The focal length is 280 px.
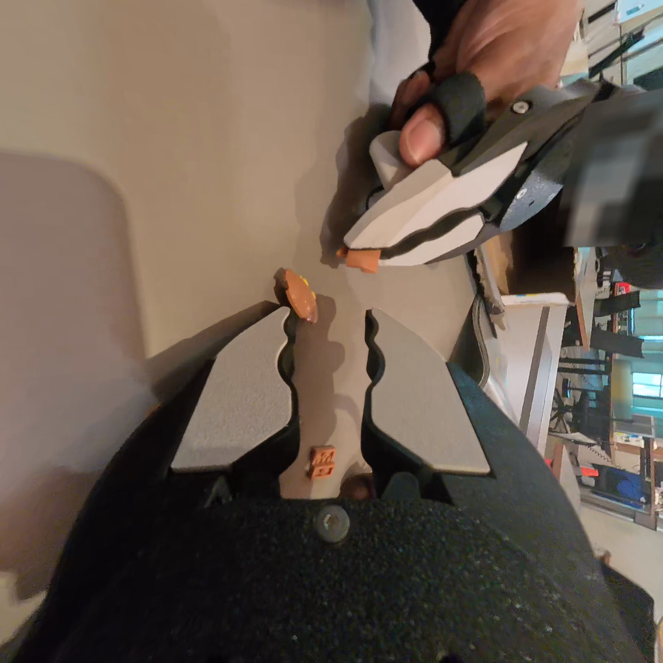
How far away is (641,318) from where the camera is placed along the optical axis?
4742 mm

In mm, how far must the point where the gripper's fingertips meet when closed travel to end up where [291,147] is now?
92

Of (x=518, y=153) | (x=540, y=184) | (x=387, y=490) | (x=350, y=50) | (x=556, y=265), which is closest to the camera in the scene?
(x=387, y=490)

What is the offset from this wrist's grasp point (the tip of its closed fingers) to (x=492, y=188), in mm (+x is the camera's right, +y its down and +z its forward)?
(84, -65, 1)

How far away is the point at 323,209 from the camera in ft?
0.540

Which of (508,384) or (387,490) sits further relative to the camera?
(508,384)

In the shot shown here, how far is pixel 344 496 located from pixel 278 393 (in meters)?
0.129

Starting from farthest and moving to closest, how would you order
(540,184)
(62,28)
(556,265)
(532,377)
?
(532,377)
(556,265)
(540,184)
(62,28)

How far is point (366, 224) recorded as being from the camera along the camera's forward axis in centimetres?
13.7

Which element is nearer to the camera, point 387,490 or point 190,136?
point 387,490

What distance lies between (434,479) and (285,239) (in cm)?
12.6

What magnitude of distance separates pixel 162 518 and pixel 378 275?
17.7 cm

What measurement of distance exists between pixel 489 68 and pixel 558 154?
0.054 meters

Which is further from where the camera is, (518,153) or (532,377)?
(532,377)

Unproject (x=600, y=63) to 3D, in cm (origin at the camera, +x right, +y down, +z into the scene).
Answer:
(265.6, -264.3, 274.5)

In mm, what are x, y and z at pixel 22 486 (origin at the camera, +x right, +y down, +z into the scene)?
(-93, 47, 84)

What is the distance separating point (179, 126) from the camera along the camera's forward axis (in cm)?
11.3

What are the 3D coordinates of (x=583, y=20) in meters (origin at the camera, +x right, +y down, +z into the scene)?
(1.873, -2.312, 2.066)

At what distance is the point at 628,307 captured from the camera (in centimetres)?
349.0

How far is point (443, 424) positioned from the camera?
0.239ft

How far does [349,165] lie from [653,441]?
18.631ft

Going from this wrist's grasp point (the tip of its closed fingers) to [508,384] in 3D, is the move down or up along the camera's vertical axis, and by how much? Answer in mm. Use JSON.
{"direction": "down", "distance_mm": 85}

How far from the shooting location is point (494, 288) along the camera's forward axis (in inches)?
11.54

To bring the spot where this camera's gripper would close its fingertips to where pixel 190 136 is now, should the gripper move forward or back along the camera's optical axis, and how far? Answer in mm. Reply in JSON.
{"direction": "back", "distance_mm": 29}

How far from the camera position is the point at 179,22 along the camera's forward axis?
11.2 cm

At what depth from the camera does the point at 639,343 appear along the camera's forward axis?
7.616 feet
